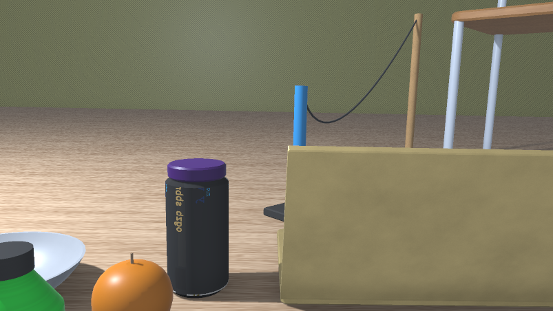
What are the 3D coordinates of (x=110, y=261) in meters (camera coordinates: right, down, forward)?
(-0.216, 0.138, 0.558)

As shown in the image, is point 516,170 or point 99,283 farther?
point 99,283

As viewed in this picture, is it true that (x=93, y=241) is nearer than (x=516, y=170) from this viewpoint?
No

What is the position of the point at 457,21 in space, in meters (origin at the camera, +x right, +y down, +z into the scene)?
(0.541, -0.400, 1.288)

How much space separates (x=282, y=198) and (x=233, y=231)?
0.735 feet

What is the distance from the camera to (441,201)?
37.3cm

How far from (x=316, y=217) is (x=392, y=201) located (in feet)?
0.221

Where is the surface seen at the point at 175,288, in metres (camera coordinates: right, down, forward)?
(-0.109, 0.145, 0.465)

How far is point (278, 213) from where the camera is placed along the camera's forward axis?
0.742 m

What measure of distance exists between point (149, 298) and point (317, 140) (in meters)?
1.541

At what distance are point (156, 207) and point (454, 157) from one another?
23.56 inches

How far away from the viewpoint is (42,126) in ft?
7.107

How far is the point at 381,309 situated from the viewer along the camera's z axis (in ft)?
1.485

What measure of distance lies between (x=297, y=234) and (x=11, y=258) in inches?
9.00

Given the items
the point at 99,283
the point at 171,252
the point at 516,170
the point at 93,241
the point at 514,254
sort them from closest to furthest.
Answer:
1. the point at 516,170
2. the point at 99,283
3. the point at 514,254
4. the point at 171,252
5. the point at 93,241

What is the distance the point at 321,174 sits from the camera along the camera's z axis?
354 mm

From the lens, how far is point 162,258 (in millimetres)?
573

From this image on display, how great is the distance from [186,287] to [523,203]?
0.338 metres

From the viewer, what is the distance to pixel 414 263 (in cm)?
42.1

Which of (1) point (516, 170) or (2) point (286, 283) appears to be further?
(2) point (286, 283)

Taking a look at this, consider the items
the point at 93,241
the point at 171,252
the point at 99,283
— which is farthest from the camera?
the point at 93,241

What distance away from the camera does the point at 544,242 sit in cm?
40.5

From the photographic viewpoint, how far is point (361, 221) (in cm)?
38.7
